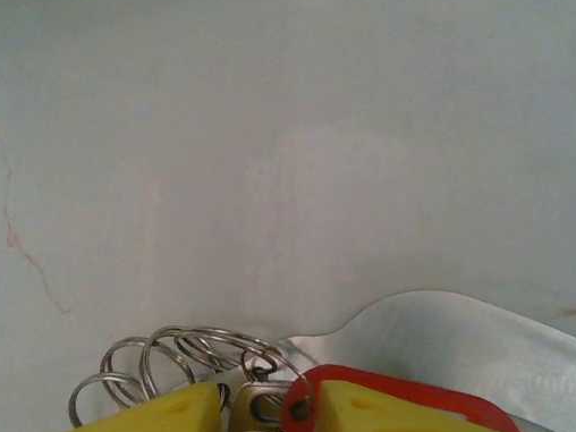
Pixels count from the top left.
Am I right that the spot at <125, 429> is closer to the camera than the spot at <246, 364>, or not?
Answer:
Yep.
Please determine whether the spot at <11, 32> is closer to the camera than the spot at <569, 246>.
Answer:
Nope.
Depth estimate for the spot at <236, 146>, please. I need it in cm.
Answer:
11.5 centimetres.
